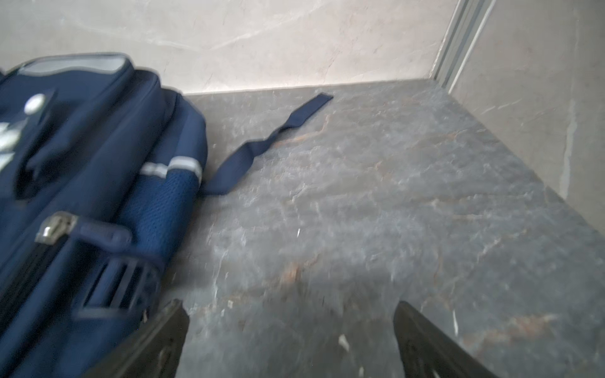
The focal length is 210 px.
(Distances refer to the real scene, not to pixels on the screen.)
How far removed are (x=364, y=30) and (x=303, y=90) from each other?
0.136 meters

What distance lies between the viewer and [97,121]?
0.570ft

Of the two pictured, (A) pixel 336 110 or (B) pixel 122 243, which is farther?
(A) pixel 336 110

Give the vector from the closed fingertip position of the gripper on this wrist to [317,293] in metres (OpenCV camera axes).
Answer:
(0.022, 0.026, 0.070)

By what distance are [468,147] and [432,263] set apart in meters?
0.177

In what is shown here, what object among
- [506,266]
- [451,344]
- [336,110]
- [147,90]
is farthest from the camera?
[336,110]

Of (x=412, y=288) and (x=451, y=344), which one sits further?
(x=412, y=288)

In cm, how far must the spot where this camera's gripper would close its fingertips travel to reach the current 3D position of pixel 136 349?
5.5

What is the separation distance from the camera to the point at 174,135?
0.222m

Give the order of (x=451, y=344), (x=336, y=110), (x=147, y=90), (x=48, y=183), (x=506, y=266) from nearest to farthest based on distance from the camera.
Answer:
1. (x=451, y=344)
2. (x=48, y=183)
3. (x=506, y=266)
4. (x=147, y=90)
5. (x=336, y=110)

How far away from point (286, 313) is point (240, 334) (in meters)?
0.034

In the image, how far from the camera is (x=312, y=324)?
0.151 m

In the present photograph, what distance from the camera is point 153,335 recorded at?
72 millimetres

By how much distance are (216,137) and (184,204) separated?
15.5cm

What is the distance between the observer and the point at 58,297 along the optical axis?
0.390ft

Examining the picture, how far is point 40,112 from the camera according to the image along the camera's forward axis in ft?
0.499

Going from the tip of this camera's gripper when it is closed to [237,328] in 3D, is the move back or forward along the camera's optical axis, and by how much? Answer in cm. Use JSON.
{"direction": "forward", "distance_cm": 5.8}

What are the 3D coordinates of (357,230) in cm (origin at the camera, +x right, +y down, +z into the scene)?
(6.2, 3.6, 19.8)

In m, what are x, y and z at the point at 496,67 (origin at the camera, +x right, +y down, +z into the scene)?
(0.322, -0.178, 0.332)

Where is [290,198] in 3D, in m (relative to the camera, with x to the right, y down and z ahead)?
(-0.001, 0.010, 0.228)

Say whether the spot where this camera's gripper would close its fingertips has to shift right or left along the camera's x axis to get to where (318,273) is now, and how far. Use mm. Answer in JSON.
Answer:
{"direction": "right", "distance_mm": 23}

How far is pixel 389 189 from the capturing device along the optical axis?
0.228 meters

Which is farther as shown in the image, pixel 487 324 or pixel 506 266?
pixel 506 266

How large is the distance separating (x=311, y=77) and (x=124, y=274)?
417 mm

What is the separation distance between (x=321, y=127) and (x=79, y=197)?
0.267 metres

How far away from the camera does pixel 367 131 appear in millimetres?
299

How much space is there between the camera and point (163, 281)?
17.7cm
